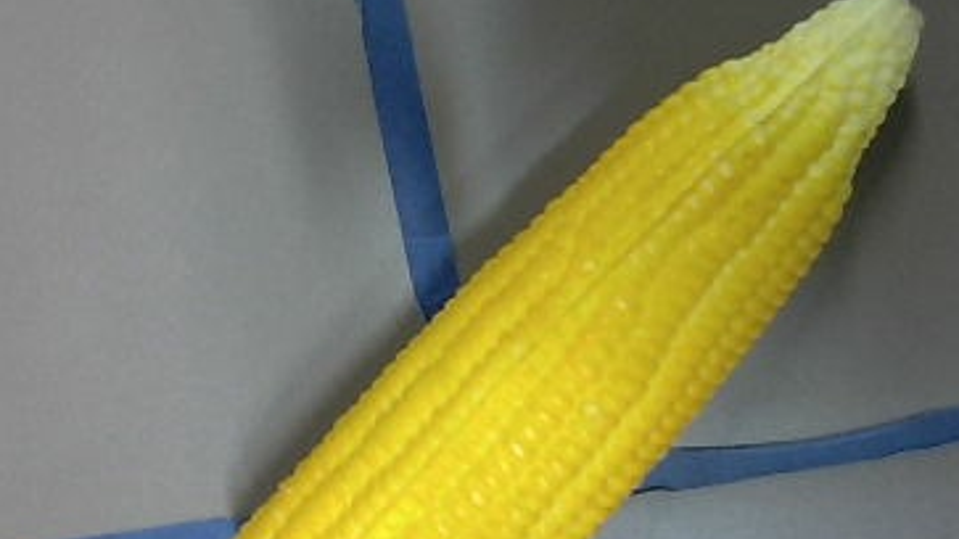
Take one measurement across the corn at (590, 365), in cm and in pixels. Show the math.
Physical span: about 4.8 cm
Endpoints: (483, 269), (674, 440)
Span in pixels = sqrt((674 - 483)^2 + (440 - 269)^2) = 256 px
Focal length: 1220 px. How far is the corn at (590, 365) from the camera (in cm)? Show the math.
Distance from the camera = focal length * physical span / span in pixels = 1220 * 4.8 / 256 = 22.9 cm
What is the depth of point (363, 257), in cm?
26.1
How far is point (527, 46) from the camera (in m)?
0.252
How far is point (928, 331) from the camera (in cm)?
26.5
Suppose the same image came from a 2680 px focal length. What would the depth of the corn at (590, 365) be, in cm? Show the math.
Distance from the camera = focal length * physical span / span in pixels = 2680 * 4.8 / 256 = 50.2 cm
